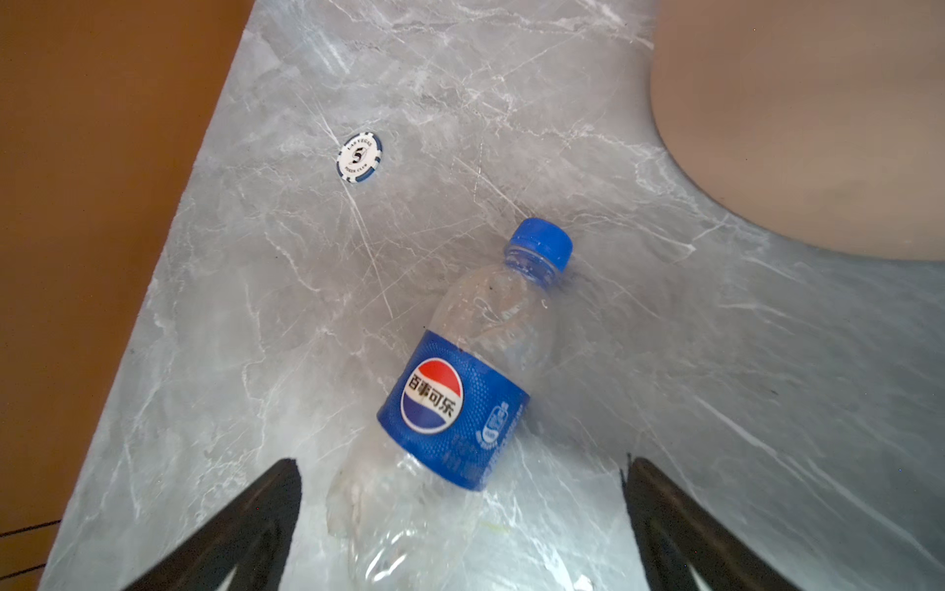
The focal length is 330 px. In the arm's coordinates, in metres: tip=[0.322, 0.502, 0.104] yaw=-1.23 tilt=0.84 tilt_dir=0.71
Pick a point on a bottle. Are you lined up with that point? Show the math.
Bottle: pixel (487, 311)
Where the gripper would land if it went straight down: (496, 453)
Gap right in the image ≈ 0.001 m
Gap up in the image ≈ 0.053 m
Image right, in the arm's axes = (cos(yaw), sin(yaw)) = (cos(-1.23), sin(-1.23)) = (0.334, -0.942)
Image up, in the arm's axes = (-sin(yaw), cos(yaw)) = (0.942, 0.334)
Move = gap right * image right + gap up * image up = 0.001 * (0.334, -0.942) + 0.053 * (0.942, 0.334) = (0.050, 0.017) m
Target = tip + move = (0.322, 0.502) + (0.050, 0.017) = (0.372, 0.519) m
Distance to move = sqrt(0.050^2 + 0.017^2) = 0.053 m
Lined up (within 0.02 m)? 0.053 >= 0.02, so no
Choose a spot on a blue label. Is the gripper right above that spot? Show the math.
Blue label: pixel (451, 411)
Where the gripper would land if it went straight down: (496, 453)
Gap right in the image ≈ -0.013 m
Gap up in the image ≈ 0.015 m
Image right, in the arm's axes = (cos(yaw), sin(yaw)) = (cos(-1.23), sin(-1.23)) = (0.334, -0.942)
Image up, in the arm's axes = (-sin(yaw), cos(yaw)) = (0.942, 0.334)
Move = gap right * image right + gap up * image up = -0.013 * (0.334, -0.942) + 0.015 * (0.942, 0.334) = (0.010, 0.017) m
Target = tip + move = (0.322, 0.502) + (0.010, 0.017) = (0.332, 0.519) m
Distance to move = sqrt(0.010^2 + 0.017^2) = 0.01972 m
Lined up (within 0.02 m)? 0.01972 < 0.02, so yes
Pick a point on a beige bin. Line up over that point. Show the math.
Beige bin: pixel (799, 93)
Where the gripper would land if it went straight down: (496, 453)
Gap right in the image ≈ 0.105 m
Gap up in the image ≈ 0.100 m
Image right, in the arm's axes = (cos(yaw), sin(yaw)) = (cos(-1.23), sin(-1.23)) = (0.334, -0.942)
Image up, in the arm's axes = (-sin(yaw), cos(yaw)) = (0.942, 0.334)
Move = gap right * image right + gap up * image up = 0.105 * (0.334, -0.942) + 0.100 * (0.942, 0.334) = (0.129, -0.066) m
Target = tip + move = (0.322, 0.502) + (0.129, -0.066) = (0.451, 0.436) m
Distance to move = sqrt(0.129^2 + (-0.066)^2) = 0.145 m
Lined up to begin with (within 0.02 m)? 0.145 >= 0.02, so no
